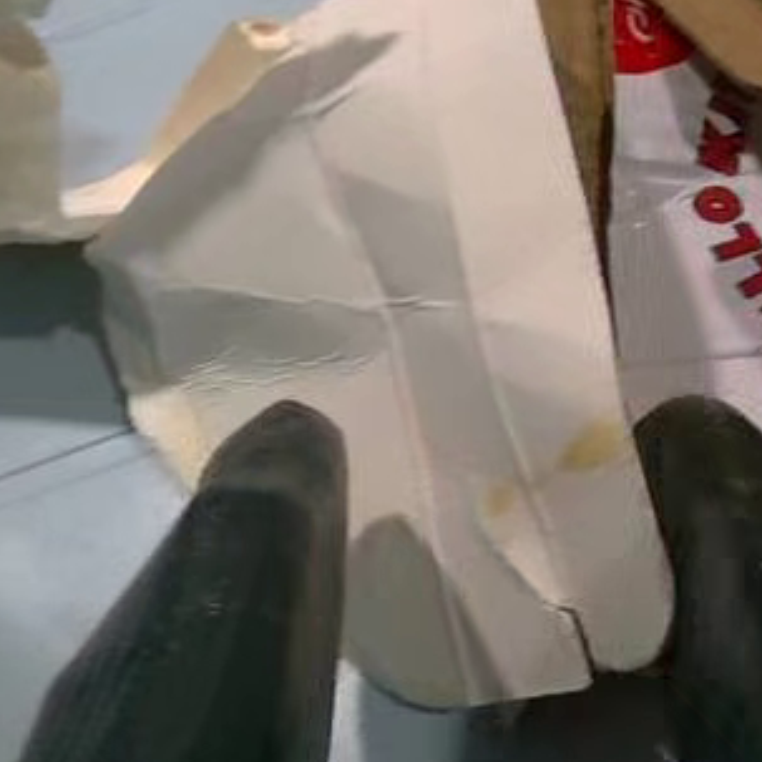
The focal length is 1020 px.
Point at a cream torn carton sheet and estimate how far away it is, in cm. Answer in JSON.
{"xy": [363, 247], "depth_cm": 11.7}
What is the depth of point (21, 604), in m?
0.131
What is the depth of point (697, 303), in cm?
12.7
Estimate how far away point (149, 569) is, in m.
0.077
